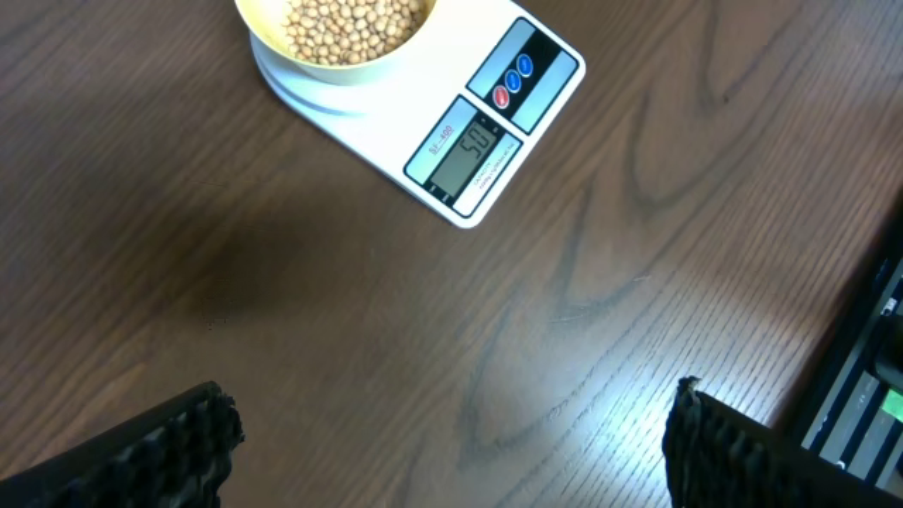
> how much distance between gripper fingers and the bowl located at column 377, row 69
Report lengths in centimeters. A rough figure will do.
The bowl located at column 377, row 69 sits 22 centimeters from the gripper's fingertips.
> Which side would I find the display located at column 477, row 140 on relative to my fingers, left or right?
The side of the gripper that the display located at column 477, row 140 is on is the right.
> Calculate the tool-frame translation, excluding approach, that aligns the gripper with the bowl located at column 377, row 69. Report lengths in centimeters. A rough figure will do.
In the gripper frame, pointing the fingers straight at the bowl located at column 377, row 69 calls for a shift of 4 centimeters to the left and 5 centimeters up.
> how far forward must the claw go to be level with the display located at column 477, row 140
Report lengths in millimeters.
The approach-axis offset between the TCP and the display located at column 477, row 140 is 244 millimeters.
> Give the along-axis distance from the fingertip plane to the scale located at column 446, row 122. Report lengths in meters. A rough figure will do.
The fingertips would come level with the scale located at column 446, row 122 after a forward move of 0.25 meters.
